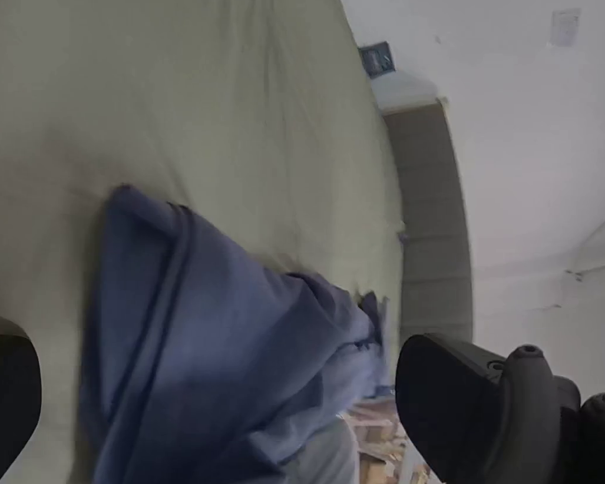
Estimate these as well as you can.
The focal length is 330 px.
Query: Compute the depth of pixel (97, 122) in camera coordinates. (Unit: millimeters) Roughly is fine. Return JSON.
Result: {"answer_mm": 109}
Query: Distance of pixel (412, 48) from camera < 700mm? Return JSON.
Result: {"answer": false}
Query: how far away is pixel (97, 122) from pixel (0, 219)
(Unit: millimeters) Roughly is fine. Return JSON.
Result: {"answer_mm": 58}
